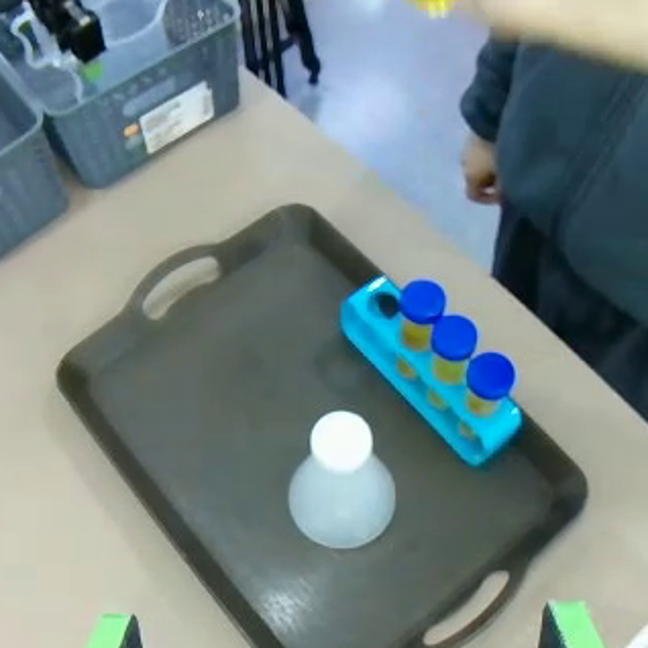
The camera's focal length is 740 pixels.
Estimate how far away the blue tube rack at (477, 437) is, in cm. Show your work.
Actual size ≈ 17.4 cm
Edges: (352, 295), (504, 447)
Size in pixels = √((504 - 352)² + (447 - 295)²) = 215 px
Depth = focal length × actual size / size in pixels = 740 × 17.4 / 215 = 59.9 cm
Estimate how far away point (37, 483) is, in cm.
61.0
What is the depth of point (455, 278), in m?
0.680
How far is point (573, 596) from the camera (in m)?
0.563
